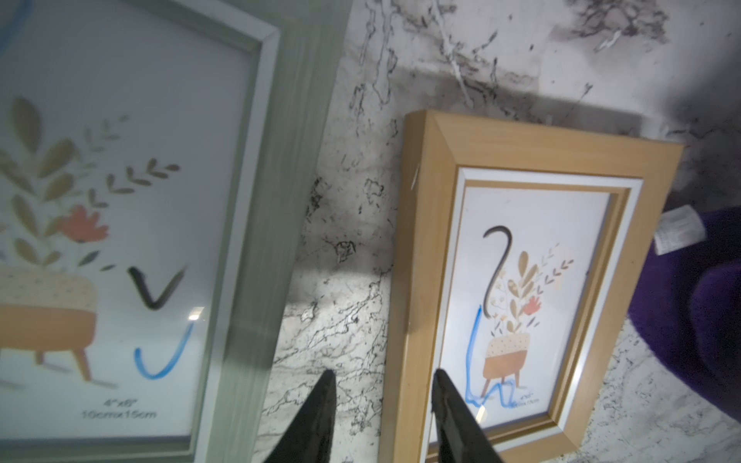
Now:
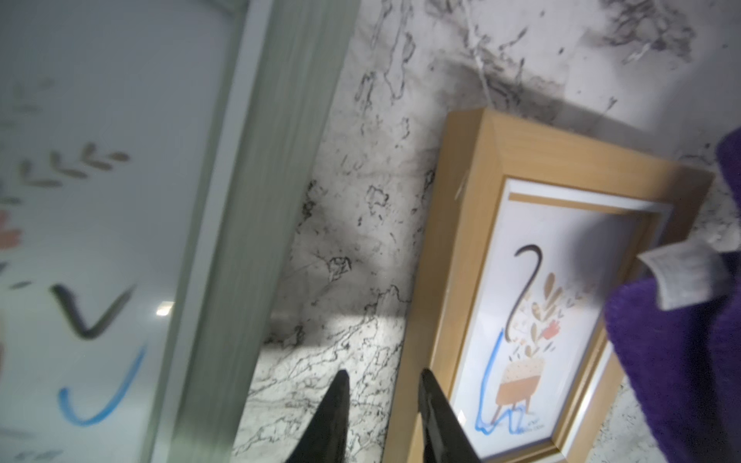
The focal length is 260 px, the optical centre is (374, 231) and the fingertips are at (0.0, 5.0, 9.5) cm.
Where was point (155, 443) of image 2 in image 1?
[204, 398]
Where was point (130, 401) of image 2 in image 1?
[185, 362]
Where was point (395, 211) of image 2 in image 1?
[390, 199]
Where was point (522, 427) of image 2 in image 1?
[515, 401]
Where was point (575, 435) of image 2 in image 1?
[570, 408]
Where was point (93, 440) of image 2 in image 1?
[159, 391]
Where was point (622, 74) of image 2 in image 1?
[595, 62]
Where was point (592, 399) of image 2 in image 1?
[583, 373]
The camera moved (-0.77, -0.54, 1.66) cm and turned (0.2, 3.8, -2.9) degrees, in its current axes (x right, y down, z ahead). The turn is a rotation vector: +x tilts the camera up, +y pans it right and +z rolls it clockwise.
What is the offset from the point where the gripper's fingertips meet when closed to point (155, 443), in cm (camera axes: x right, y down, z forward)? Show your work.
Match in image 1: (204, 398)
Lens distortion: small
Without the rotation = (204, 398) rotated by (-0.2, -3.8, 2.9) degrees = (169, 398)
Parallax in y = 398 − 443 = -45 px
Pixels from centre = 398 − 231 = 167 px
Depth = (focal length × move down − pixels from centre × move ahead) / parallax = (260 × (-0.54) − 167 × 1.66) / (-45) = (-140.4 − 277.22) / (-45) = -417.62 / (-45) = 9.3 cm
Right of the camera ≈ -7.8 cm
Down from the camera ≈ 7.1 cm
Offset = (right, down, depth) − fingertips = (-7.8, 7.1, 9.3) − (0.0, 5.0, 9.5) = (-7.8, 2.1, -0.2) cm
Is that point where the fingertips would close? no
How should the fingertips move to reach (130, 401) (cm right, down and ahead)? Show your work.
Match in image 1: (185, 362)
Lens distortion: small
Without the rotation = (185, 362) rotated by (-0.2, -3.8, 2.9) degrees = (150, 360)
Parallax in y = 360 − 401 = -41 px
Pixels from centre = 360 − 231 = 129 px
Depth = (focal length × move down − pixels from centre × move ahead) / parallax = (260 × (-0.54) − 129 × 1.66) / (-41) = (-140.4 − 214.14) / (-41) = -354.54 / (-41) = 8.6 cm
Right of the camera ≈ -8.1 cm
Down from the camera ≈ 5.3 cm
Offset = (right, down, depth) − fingertips = (-8.1, 5.3, 8.6) − (0.0, 5.0, 9.5) = (-8.1, 0.3, -0.9) cm
Is that point where the fingertips would close? no
